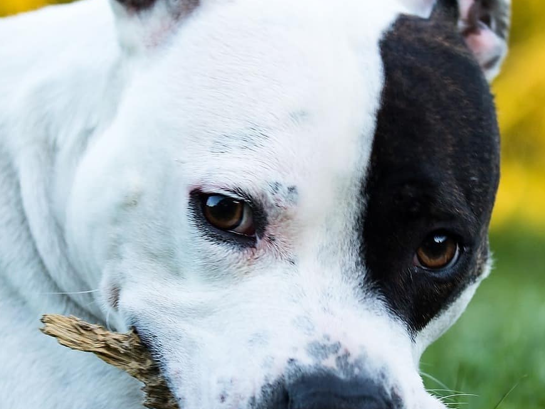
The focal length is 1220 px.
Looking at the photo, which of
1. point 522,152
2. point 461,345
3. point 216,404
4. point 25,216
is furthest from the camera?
point 522,152

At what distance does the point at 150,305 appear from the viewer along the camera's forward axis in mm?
2286

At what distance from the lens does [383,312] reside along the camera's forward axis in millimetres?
2222

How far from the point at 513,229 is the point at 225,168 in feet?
20.5

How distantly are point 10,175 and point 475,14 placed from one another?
1.18 meters

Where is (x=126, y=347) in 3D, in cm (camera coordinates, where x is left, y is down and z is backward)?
(26, 26, -224)

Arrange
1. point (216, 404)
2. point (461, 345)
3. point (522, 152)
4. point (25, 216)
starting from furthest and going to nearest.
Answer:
1. point (522, 152)
2. point (461, 345)
3. point (25, 216)
4. point (216, 404)

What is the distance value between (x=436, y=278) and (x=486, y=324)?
3.25 metres

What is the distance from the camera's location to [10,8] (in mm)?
7743

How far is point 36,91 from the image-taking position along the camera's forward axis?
2.61 meters

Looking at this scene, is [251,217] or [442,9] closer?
[251,217]

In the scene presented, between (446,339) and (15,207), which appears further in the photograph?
(446,339)

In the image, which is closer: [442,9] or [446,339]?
[442,9]

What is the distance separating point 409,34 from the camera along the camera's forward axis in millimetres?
2457

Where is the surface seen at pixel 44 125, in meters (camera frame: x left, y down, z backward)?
(0.48, -0.16, -2.57)

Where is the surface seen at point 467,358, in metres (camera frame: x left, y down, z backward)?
(-0.72, 0.56, -4.46)

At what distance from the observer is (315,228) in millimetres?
2186

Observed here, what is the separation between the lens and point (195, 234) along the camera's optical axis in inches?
88.2

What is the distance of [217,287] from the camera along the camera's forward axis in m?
2.22

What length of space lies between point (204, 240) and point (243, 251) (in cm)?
8

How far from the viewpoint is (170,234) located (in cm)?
228

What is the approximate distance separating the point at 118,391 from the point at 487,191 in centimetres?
81

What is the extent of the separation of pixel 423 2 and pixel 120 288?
41.3 inches
